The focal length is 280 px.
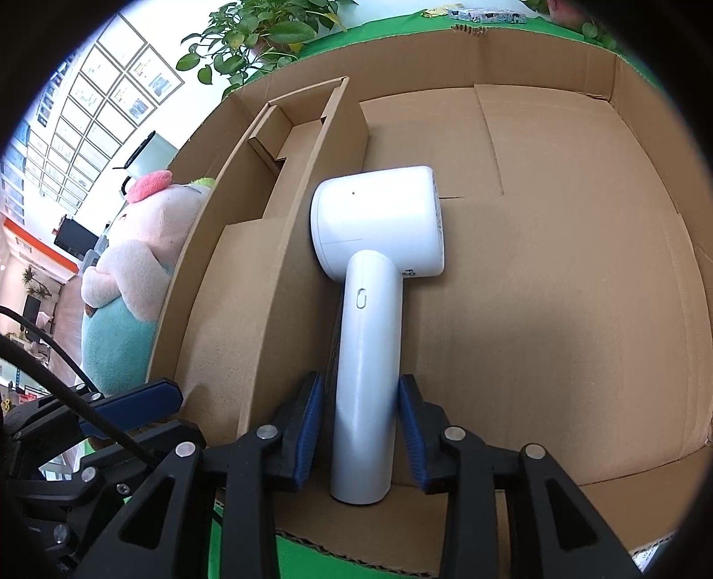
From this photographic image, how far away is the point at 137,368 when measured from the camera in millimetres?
117

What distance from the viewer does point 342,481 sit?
95 millimetres

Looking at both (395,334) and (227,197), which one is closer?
(395,334)

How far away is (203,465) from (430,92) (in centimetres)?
33.8

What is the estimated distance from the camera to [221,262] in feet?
0.48

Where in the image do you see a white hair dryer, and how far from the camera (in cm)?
(379, 222), 11.7 cm

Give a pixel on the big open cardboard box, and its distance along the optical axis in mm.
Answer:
[557, 267], 123 mm

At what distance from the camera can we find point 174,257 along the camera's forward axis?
0.448 ft

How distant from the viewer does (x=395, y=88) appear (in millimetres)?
229

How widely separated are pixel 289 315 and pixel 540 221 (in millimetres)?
153

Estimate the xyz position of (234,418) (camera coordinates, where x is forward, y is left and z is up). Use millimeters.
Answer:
(109, 57, -50)

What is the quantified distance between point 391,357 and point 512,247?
0.10 metres

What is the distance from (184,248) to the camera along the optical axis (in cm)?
13.9

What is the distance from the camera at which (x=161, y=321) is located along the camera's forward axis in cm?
12.6

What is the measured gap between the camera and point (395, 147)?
0.643 feet

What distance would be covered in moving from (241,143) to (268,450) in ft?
0.69

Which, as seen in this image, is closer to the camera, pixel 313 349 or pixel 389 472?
pixel 389 472

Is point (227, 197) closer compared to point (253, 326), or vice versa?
point (253, 326)

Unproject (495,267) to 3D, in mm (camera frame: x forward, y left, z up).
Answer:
(137, -76, 23)
